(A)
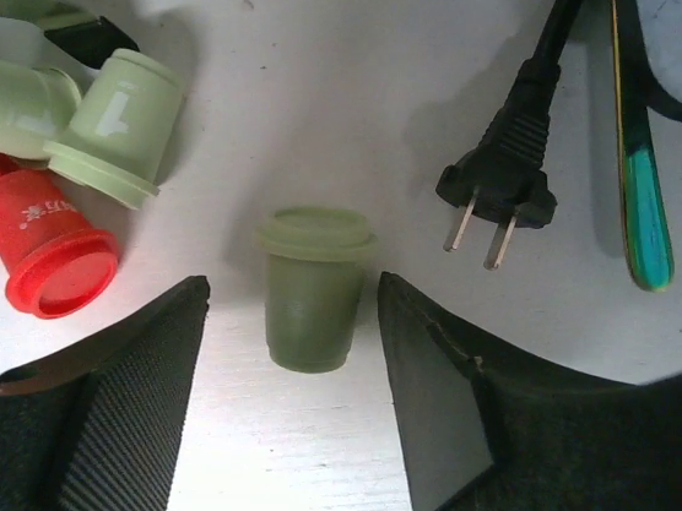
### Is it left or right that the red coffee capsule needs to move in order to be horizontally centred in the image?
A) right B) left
A)

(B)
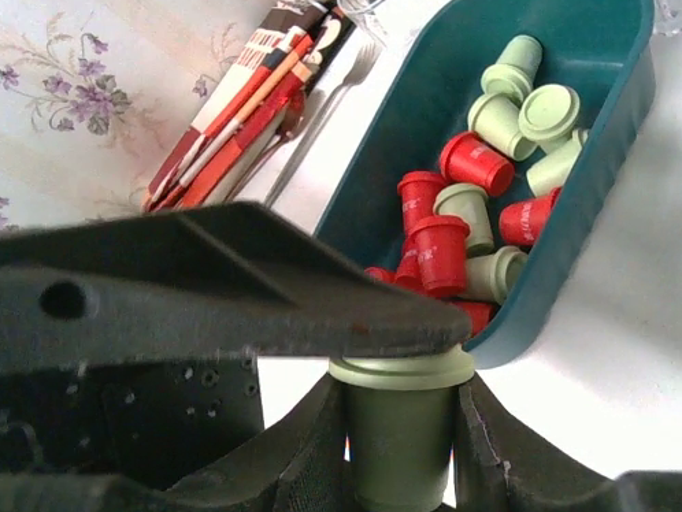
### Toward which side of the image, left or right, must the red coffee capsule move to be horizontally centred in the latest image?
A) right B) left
B)

